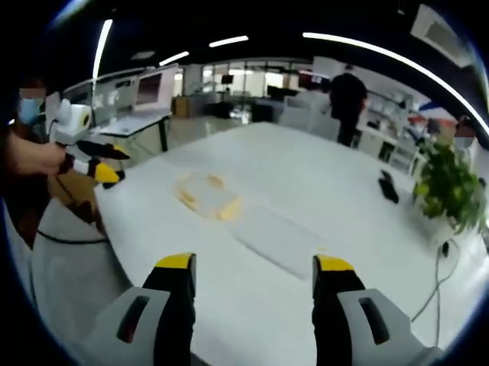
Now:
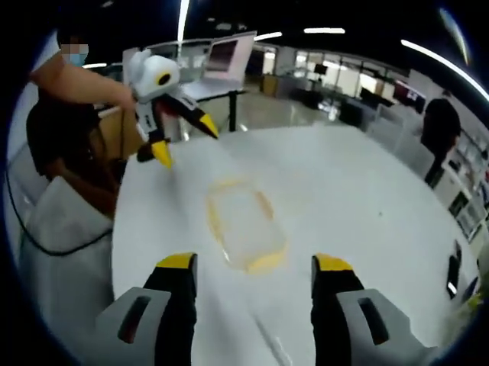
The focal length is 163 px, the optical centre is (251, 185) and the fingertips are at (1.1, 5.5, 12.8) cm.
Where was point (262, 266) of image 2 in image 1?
[229, 214]
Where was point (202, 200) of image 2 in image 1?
[171, 193]
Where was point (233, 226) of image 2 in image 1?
[200, 200]
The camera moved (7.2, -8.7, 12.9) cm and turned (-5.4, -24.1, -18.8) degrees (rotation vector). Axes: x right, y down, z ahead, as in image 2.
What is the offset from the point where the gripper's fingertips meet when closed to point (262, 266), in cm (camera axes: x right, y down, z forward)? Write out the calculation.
Match in image 1: (229, 214)
Lens distortion: too large to triangulate
Depth ≈ 22.5 cm
Right of the camera ≈ 1.7 cm
Down from the camera ≈ 12.3 cm
From the fingertips = (right, down, depth) - fingertips = (1.7, 12.3, 22.5) - (1.1, 5.5, 12.8) = (0.6, 6.8, 9.7) cm
Would the fingertips close on that exact spot? no
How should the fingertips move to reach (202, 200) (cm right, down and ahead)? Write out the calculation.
Match in image 1: (171, 193)
Lens distortion: too large to triangulate
Depth ≈ 31.7 cm
Right of the camera ≈ -9.7 cm
Down from the camera ≈ 2.9 cm
From the fingertips = (right, down, depth) - fingertips = (-9.7, 2.9, 31.7) - (1.1, 5.5, 12.8) = (-10.8, -2.6, 18.9) cm
Would the fingertips close on that exact spot? no
